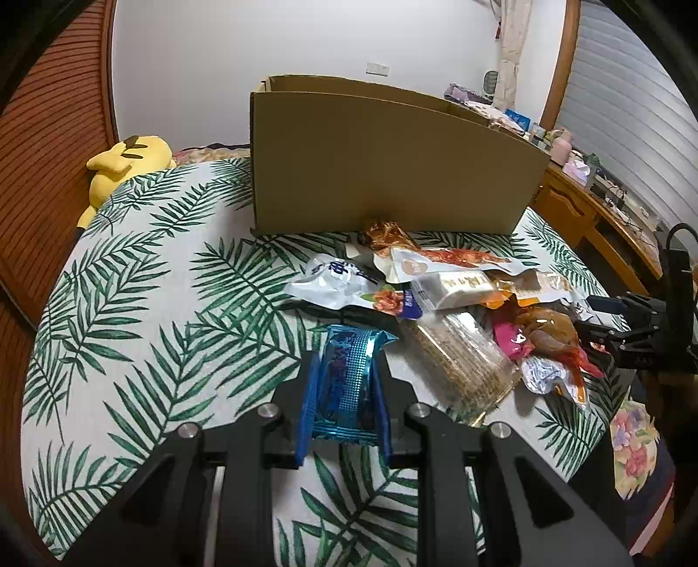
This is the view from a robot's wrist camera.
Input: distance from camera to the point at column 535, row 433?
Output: about 5.1 inches
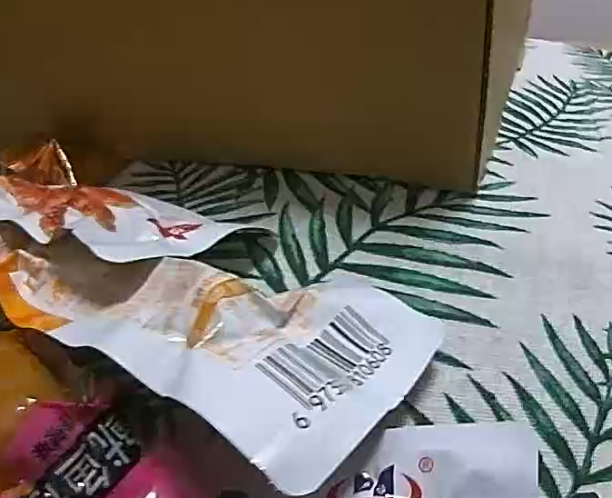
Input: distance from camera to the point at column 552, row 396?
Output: about 5.2 inches
